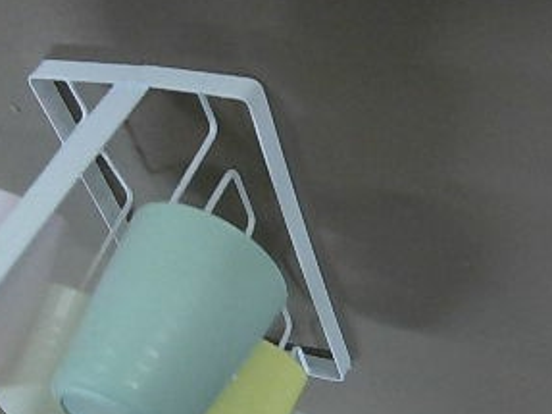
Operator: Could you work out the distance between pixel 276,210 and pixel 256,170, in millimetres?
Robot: Around 30 mm, point to point.
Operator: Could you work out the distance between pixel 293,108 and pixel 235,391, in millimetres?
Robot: Around 134 mm, point to point.
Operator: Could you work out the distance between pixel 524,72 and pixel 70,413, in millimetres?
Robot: Around 227 mm, point to point.
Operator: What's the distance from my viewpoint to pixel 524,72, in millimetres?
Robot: Roughly 354 mm from the viewpoint.
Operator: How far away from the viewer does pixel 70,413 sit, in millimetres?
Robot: Around 367 mm.
